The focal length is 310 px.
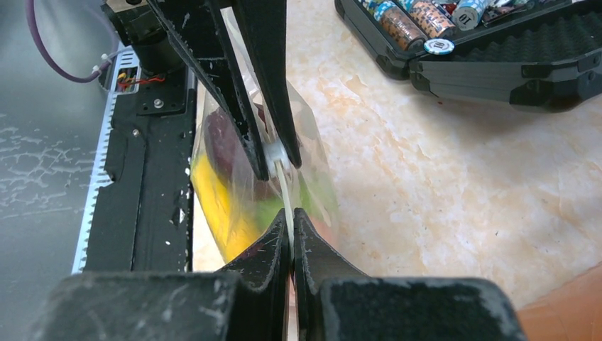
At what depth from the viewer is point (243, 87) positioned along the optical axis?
10.0 cm

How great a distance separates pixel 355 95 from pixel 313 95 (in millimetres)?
63

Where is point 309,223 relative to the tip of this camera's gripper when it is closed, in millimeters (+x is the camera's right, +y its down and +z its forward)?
(7, 0, -27)

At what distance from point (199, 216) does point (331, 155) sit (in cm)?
18.7

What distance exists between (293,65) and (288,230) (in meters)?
0.429

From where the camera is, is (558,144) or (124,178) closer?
(124,178)

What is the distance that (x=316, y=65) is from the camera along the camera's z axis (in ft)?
1.626

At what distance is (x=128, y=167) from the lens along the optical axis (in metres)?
0.400

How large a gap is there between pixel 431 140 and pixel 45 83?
591 mm

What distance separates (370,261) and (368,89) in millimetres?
259

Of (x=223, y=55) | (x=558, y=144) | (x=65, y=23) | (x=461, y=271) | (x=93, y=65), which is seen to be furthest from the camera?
(x=65, y=23)

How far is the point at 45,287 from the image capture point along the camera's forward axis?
33.2cm

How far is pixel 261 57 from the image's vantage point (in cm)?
9.7

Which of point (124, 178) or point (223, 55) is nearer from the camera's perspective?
point (223, 55)

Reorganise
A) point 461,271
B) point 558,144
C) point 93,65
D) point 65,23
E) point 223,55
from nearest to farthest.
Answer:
point 223,55
point 461,271
point 558,144
point 93,65
point 65,23

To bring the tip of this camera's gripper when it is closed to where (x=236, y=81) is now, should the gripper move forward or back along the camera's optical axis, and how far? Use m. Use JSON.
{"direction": "back", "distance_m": 0.051}

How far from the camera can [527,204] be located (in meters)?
0.381

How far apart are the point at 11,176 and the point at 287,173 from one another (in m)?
0.457

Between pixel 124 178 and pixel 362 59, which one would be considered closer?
pixel 124 178

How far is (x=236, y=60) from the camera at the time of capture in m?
0.095

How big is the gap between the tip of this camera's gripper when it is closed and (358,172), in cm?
26.7

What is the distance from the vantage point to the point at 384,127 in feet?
1.433

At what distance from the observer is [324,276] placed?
73 millimetres

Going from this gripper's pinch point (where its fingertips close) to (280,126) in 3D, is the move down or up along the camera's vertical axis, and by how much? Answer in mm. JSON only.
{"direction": "up", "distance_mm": 37}

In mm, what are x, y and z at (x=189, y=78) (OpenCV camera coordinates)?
(-176, -148, 479)

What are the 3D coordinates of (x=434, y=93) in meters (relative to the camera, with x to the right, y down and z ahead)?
(0.171, -0.101, 0.390)

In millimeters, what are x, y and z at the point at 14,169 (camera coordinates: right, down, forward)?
(-378, -4, 400)
